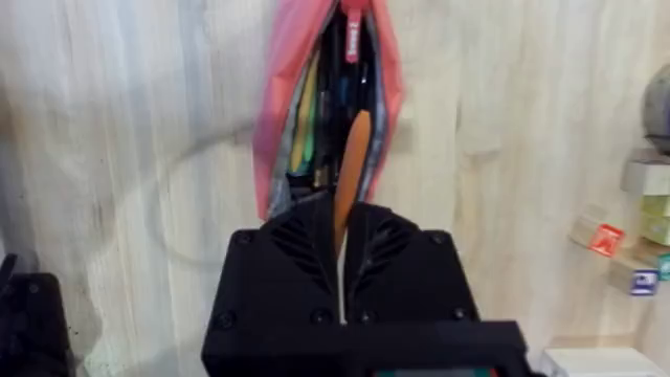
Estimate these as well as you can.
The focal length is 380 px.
[request] Could you tell me how far apart the orange pen @ (349, 179) and pixel (397, 254) really are in mm? Tell me briefly.
[reply] Somewhere around 49 mm.
[request] Work out how far pixel (581, 333) is from the camera's viewpoint. (in mm) Tell me briefly.
[reply] Roughly 434 mm.
[request] How far back from the lens is the orange pen @ (349, 179) in mm? Tell me briefly.
[reply] Depth: 186 mm.
[request] Give an estimate of the distance between pixel (205, 26) and pixel (511, 38). (in mm) Tell me briefly.
[reply] Around 277 mm.
[request] whats closer to the camera pixel (267, 198) or pixel (205, 26)
Answer in a sentence.
[reply] Pixel (267, 198) is closer to the camera.
[request] As seen in the photo, which lies farther from the camera: pixel (397, 254) or pixel (511, 38)? Answer in a sentence.
[reply] My answer is pixel (511, 38).
[request] Give the depth of pixel (153, 173) relative to the camera. (in mm) Tell me briefly.
[reply] Somewhere near 346 mm.
